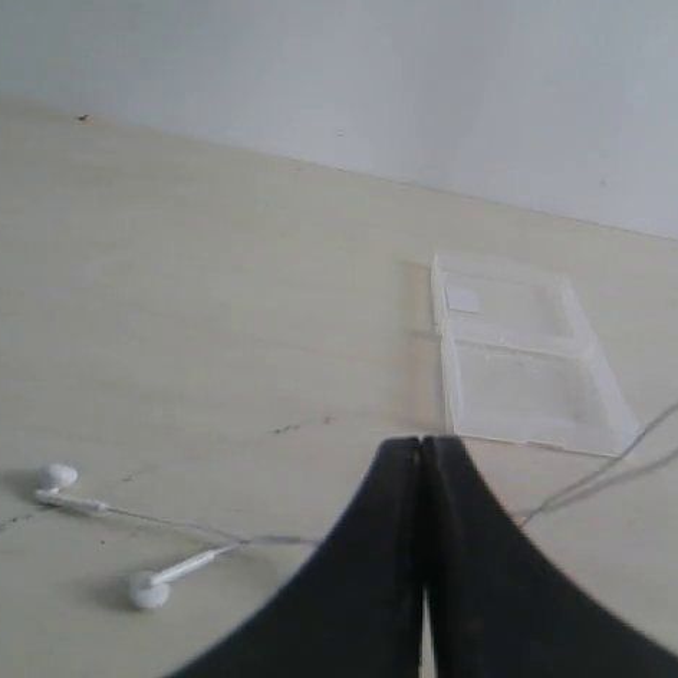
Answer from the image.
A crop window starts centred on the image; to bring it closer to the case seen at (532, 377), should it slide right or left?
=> right
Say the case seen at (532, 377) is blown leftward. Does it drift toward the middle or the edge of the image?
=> the middle
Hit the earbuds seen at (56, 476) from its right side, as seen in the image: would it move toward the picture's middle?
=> no
